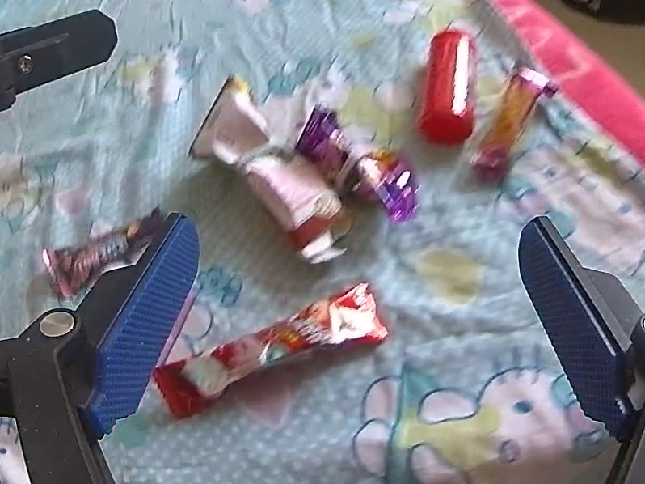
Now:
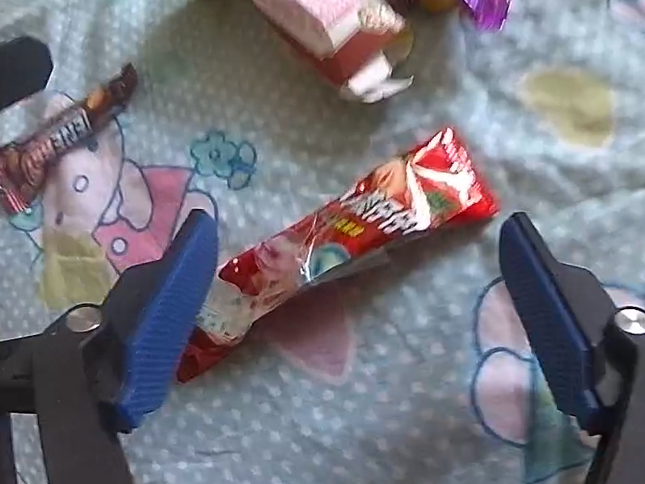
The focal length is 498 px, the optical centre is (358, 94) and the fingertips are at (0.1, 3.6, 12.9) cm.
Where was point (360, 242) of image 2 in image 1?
[296, 346]
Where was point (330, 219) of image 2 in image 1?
[281, 331]
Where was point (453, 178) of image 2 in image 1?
[360, 314]
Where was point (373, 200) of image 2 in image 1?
[307, 322]
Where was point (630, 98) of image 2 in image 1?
[494, 272]
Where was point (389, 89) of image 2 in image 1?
[330, 255]
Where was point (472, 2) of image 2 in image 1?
[389, 203]
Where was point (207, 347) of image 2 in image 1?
[197, 397]
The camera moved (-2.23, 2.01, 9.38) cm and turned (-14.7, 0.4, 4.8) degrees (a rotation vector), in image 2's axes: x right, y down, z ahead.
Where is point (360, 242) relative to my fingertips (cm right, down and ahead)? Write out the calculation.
Match in image 1: (296, 346)
Lens distortion: too large to triangulate
Depth ≈ 12.7 cm
Right of the camera = (x - centre x) * depth / focal length = (360 - 358) * 12.7 / 498 = 0.1 cm
Down from the camera = (y - centre y) * depth / focal length = (242 - 94) * 12.7 / 498 = 3.8 cm
Offset = (right, down, depth) - fingertips = (0.1, 3.8, 12.7) - (0.1, 3.6, 12.9) = (0.0, 0.2, -0.2) cm
Between the fingers? yes
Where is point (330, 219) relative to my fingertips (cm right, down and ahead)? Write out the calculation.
Match in image 1: (281, 331)
Lens distortion: too large to triangulate
Depth ≈ 13.4 cm
Right of the camera = (x - centre x) * depth / focal length = (330 - 358) * 13.4 / 498 = -0.8 cm
Down from the camera = (y - centre y) * depth / focal length = (219 - 94) * 13.4 / 498 = 3.4 cm
Offset = (right, down, depth) - fingertips = (-0.8, 3.4, 13.4) - (0.1, 3.6, 12.9) = (-0.9, -0.2, 0.5) cm
Between the fingers? maybe
